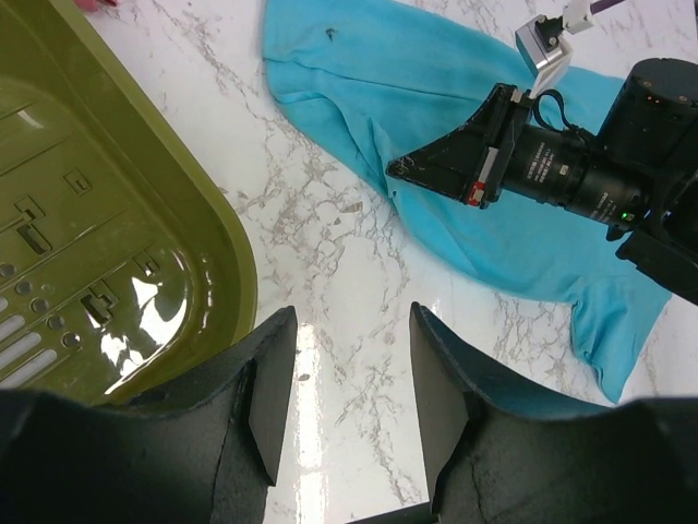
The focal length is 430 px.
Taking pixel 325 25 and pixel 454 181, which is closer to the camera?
pixel 454 181

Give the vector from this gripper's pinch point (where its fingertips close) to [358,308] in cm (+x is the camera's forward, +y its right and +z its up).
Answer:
(26.9, 0.4, -2.5)

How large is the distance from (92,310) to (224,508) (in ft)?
0.95

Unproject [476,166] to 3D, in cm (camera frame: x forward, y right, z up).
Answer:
(35.3, 10.0, 8.0)

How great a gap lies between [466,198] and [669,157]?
14.1cm

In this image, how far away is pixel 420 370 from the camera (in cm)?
12.9

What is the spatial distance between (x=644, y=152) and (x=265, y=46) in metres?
0.33

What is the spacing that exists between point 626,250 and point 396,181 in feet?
0.71

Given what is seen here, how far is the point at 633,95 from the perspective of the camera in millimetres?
275

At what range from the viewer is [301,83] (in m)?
0.41

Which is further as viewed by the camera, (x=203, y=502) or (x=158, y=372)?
(x=158, y=372)

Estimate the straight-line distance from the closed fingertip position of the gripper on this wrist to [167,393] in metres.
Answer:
0.08

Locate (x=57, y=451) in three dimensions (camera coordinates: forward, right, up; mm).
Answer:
(37, -26, -16)

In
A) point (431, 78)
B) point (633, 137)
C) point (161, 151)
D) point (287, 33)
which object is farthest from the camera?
point (431, 78)

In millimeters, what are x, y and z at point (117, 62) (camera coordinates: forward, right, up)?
(196, -110, 93)

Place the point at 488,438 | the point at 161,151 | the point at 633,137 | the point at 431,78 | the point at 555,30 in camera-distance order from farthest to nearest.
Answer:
the point at 431,78
the point at 555,30
the point at 633,137
the point at 161,151
the point at 488,438

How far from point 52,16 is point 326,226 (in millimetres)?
255

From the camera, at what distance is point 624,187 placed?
315 mm

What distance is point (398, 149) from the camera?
0.45 meters

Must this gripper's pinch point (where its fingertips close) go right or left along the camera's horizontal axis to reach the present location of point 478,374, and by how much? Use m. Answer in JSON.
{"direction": "right", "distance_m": 0.027}

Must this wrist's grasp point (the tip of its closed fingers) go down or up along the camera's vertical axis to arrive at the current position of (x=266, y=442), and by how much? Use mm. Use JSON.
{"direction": "down", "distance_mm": 24}

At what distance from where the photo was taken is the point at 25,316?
11.60 inches

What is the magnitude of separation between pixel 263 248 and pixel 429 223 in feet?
0.58

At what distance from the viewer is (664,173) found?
0.29 m

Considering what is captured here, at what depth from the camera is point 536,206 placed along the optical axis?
52.0cm

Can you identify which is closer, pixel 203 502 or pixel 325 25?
pixel 203 502

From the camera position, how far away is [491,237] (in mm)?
488
